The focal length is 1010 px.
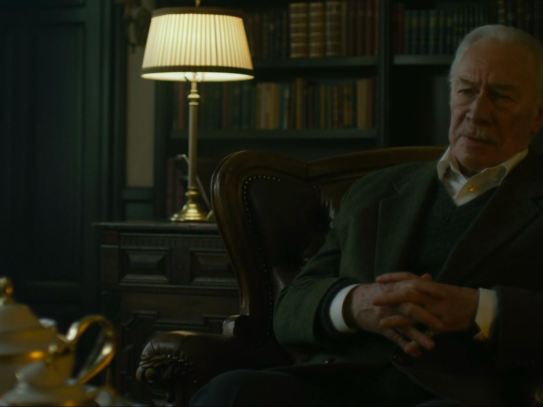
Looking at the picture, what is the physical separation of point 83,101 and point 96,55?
0.21 meters

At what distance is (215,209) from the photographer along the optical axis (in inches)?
87.1

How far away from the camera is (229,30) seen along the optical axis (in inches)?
123

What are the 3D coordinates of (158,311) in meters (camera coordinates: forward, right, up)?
(3.10, -0.35, -0.33)

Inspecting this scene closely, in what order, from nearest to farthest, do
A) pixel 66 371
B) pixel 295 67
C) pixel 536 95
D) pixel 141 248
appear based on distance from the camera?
pixel 66 371
pixel 536 95
pixel 141 248
pixel 295 67

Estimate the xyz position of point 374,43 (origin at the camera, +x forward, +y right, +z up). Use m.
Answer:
(3.68, 0.38, 0.59)

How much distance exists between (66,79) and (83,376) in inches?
130

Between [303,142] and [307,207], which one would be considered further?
[303,142]

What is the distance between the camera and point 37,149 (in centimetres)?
439

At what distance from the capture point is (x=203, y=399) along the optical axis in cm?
162

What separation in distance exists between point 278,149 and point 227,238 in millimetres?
1897

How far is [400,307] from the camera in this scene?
165 centimetres

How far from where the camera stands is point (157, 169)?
3.95 metres

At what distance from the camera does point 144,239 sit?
3116 millimetres

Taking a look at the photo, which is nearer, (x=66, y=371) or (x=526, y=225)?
(x=66, y=371)

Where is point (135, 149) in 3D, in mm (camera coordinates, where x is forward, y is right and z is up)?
(4239, -569, 227)

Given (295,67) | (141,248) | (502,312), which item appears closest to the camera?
(502,312)

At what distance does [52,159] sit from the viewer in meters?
4.37

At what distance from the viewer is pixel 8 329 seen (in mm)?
1197

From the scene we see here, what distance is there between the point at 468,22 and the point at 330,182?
1.52 metres

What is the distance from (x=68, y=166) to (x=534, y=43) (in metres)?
2.86

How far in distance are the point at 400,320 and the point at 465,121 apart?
44 centimetres
